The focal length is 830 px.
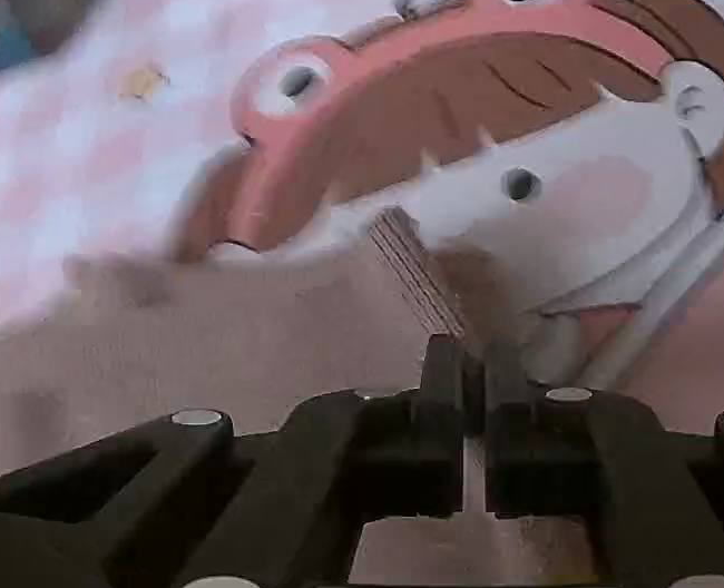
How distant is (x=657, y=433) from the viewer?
8.7 cm

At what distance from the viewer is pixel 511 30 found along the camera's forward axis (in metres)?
0.262

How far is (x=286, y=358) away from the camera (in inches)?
7.71

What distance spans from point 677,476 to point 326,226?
0.596 feet

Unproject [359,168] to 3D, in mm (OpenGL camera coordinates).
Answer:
(-1, 39, -256)

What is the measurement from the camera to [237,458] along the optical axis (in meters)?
0.092

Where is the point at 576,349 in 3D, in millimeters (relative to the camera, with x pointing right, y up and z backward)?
(51, -14, -196)

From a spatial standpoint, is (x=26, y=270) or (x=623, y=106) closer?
(x=623, y=106)

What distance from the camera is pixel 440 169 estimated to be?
0.243 m

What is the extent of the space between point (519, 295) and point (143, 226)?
140mm

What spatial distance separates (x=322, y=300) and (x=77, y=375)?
76 mm

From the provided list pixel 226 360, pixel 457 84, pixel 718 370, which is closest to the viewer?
pixel 718 370

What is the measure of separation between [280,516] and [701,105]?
0.625 feet

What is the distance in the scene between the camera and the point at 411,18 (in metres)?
0.285

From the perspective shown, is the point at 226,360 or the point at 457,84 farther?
the point at 457,84

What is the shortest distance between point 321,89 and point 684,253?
0.470ft

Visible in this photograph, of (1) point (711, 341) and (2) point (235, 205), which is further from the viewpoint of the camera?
(2) point (235, 205)

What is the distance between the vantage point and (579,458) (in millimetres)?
89

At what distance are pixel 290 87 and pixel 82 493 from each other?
0.233 metres

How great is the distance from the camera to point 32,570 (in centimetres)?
6.4

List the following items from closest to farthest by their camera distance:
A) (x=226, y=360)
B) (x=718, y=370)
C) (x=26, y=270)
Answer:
(x=718, y=370), (x=226, y=360), (x=26, y=270)

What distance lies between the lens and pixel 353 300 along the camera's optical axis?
0.193 metres

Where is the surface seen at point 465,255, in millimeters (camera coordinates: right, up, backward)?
(28, 10, -224)
